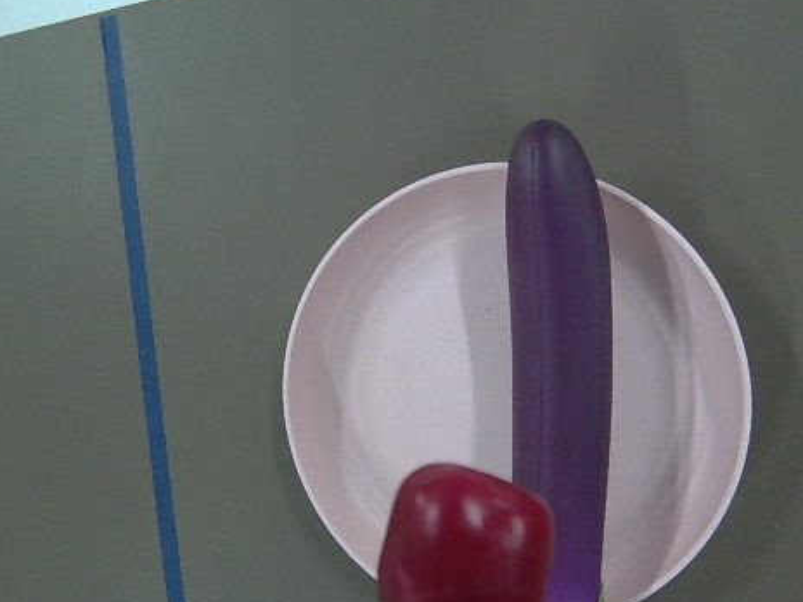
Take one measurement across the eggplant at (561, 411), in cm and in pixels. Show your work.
Physical span ~ 3.8 cm
Opposite edges: (512, 413), (609, 411)
Span in the image = sqrt((609 - 512)**2 + (413 - 411)**2) = 97 px
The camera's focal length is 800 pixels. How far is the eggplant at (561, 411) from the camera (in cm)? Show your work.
Depth = focal length * physical span / span in the image = 800 * 3.8 / 97 = 31.3 cm
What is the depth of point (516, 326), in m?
0.317
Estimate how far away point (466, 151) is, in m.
0.369
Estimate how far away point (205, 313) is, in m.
0.409
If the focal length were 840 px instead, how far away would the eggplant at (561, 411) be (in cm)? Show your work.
Depth = focal length * physical span / span in the image = 840 * 3.8 / 97 = 32.9 cm
